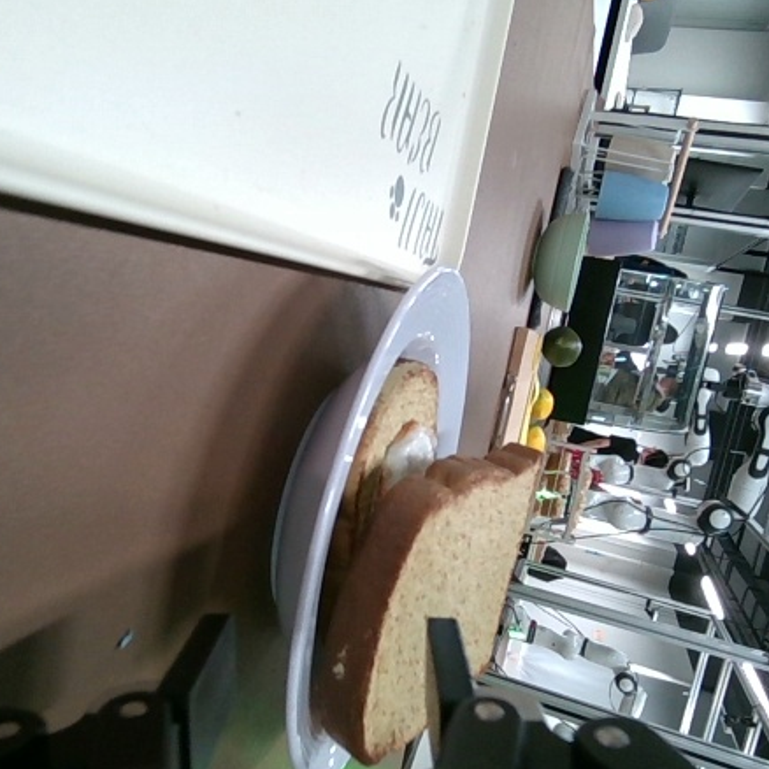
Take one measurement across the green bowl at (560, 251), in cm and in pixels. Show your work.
True span ≈ 11.5 cm
Edges: (546, 302), (569, 215)
Span in pixels = √((569 - 546)² + (302 - 215)²) = 90 px
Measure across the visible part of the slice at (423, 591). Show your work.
True span ≈ 11.1 cm
Edges: (376, 760), (460, 459)
Span in pixels = √((460 - 376)² + (760 - 459)²) = 313 px
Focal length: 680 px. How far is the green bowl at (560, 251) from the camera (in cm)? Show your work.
Distance = focal length × true span / span in pixels = 680 × 11.5 / 90 = 86.9 cm
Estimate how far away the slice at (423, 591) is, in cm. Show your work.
Distance = focal length × true span / span in pixels = 680 × 11.1 / 313 = 24.1 cm
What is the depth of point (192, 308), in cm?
16.7
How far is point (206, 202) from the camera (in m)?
0.16
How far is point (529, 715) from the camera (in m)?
0.12
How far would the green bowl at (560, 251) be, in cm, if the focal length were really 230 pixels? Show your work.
Distance = focal length × true span / span in pixels = 230 × 11.5 / 90 = 29.4 cm
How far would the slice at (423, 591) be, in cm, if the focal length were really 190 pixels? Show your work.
Distance = focal length × true span / span in pixels = 190 × 11.1 / 313 = 6.7 cm
